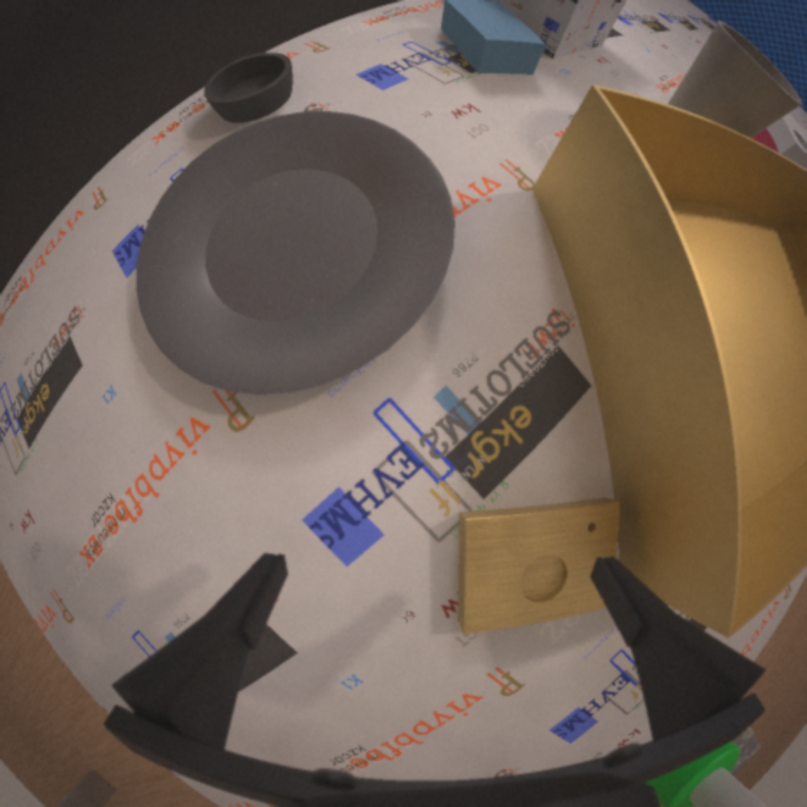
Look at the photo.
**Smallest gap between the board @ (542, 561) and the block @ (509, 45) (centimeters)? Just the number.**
26.9

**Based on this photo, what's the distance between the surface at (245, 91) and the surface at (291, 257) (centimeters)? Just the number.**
14.4

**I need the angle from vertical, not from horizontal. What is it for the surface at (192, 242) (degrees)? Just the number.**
62

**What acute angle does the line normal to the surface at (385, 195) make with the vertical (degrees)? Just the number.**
28

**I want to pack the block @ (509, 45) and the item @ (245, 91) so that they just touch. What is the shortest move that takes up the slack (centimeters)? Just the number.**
11.9

